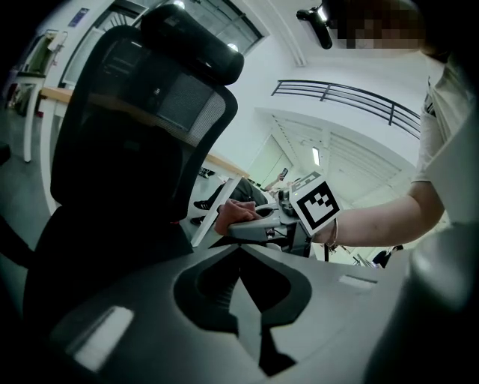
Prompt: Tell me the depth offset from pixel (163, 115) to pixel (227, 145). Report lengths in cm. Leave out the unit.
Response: 275.2

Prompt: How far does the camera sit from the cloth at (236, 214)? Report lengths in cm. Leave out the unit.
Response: 20.2

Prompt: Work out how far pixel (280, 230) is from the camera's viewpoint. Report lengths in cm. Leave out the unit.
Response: 17.0

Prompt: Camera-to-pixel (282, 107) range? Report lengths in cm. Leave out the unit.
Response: 229.2

